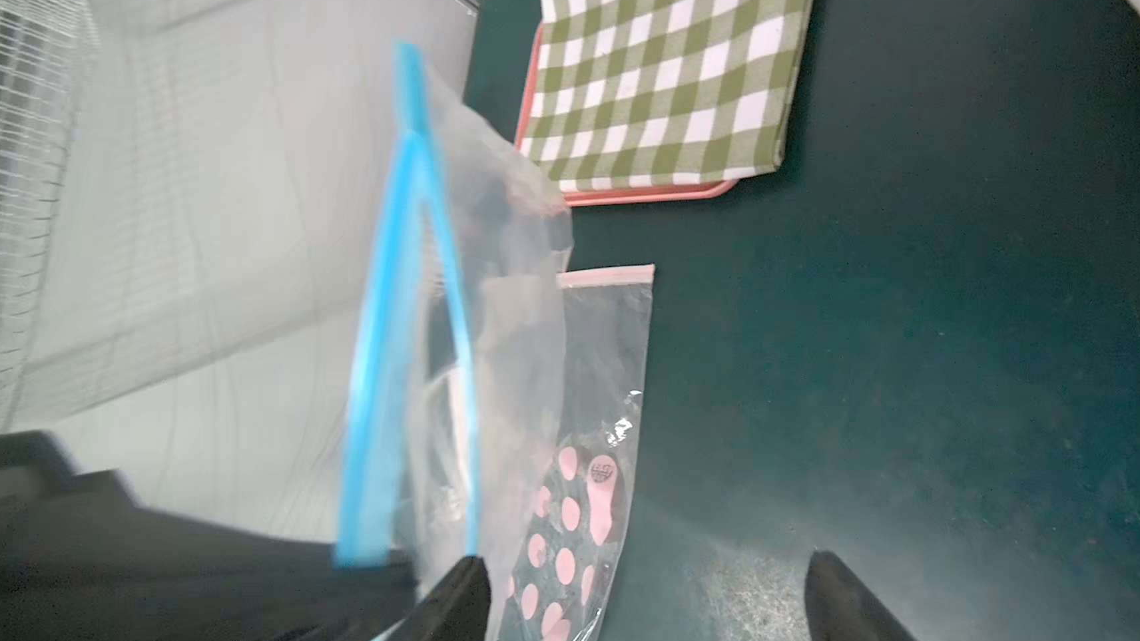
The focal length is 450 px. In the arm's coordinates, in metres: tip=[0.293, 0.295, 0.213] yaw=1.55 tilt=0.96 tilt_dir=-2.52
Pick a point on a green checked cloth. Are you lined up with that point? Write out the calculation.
Green checked cloth: at (676, 18)
Spot straight below the gripper: (884, 507)
Offset right in the image ≈ -0.114 m
Offset up in the image ≈ 0.363 m
Image right, in the arm's axes = (cos(yaw), sin(yaw)) = (cos(1.55), sin(1.55)) = (0.021, 1.000)
Image up, in the arm's axes = (-sin(yaw), cos(yaw)) = (-1.000, 0.021)
Move = offset right × image right + offset up × image up = -0.114 × (0.021, 1.000) + 0.363 × (-1.000, 0.021) = (-0.365, -0.106) m
Goal = tip + move = (0.293, 0.295) + (-0.365, -0.106) = (-0.072, 0.189) m
Distance to move = √((-0.365)² + (-0.106)²) = 0.380 m
Lined up (within 0.02 m)? 0.380 ≥ 0.02, so no
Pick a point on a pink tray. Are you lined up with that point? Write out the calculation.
Pink tray: at (680, 191)
Spot straight below the gripper: (884, 507)
Offset right in the image ≈ -0.117 m
Offset up in the image ≈ 0.214 m
Image right, in the arm's axes = (cos(yaw), sin(yaw)) = (cos(1.55), sin(1.55)) = (0.021, 1.000)
Image up, in the arm's axes = (-sin(yaw), cos(yaw)) = (-1.000, 0.021)
Move = offset right × image right + offset up × image up = -0.117 × (0.021, 1.000) + 0.214 × (-1.000, 0.021) = (-0.216, -0.113) m
Goal = tip + move = (0.293, 0.295) + (-0.216, -0.113) = (0.077, 0.182) m
Distance to move = √((-0.216)² + (-0.113)²) = 0.244 m
Lined up (within 0.02 m)? 0.244 ≥ 0.02, so no
